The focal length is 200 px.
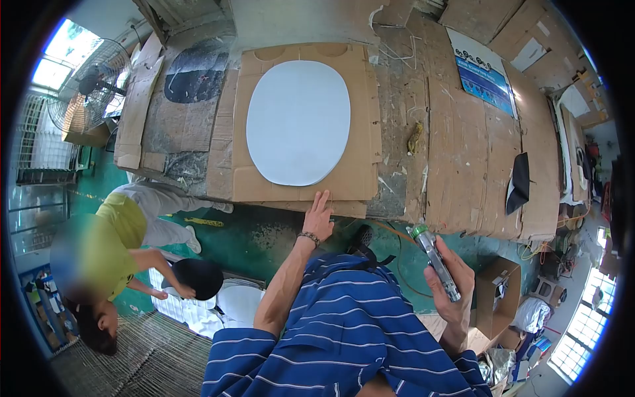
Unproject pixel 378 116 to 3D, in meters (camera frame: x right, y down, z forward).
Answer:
(0.213, -0.308, 0.632)

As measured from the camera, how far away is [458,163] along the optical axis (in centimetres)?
68.7

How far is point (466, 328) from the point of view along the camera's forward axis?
0.22 metres

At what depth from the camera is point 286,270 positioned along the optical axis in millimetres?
464

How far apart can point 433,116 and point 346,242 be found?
99.0cm

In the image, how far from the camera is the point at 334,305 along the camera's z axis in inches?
14.85

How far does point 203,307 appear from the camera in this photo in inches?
53.92

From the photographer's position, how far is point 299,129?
0.63 m

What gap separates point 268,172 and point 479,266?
194.5 centimetres

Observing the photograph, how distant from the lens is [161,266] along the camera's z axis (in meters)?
0.63

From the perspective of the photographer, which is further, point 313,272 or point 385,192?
point 385,192

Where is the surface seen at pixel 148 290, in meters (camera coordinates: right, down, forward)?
(-1.051, 0.526, 0.849)

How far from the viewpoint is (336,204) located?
2.220 ft

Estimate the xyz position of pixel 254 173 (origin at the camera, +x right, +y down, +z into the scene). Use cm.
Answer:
(-21.3, -11.0, 66.6)

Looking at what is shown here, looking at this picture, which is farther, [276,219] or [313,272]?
[276,219]

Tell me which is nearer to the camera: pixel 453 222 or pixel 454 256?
pixel 454 256

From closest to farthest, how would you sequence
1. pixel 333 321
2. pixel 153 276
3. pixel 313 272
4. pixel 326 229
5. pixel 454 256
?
pixel 454 256 → pixel 333 321 → pixel 313 272 → pixel 326 229 → pixel 153 276

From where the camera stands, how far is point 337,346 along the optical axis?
9.76 inches

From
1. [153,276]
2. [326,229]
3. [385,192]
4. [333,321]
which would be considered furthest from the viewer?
[153,276]

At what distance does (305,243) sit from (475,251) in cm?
172.9

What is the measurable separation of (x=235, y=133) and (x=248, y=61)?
0.31 metres

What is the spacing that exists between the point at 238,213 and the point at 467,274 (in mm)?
1470

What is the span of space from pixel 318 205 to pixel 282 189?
0.458ft
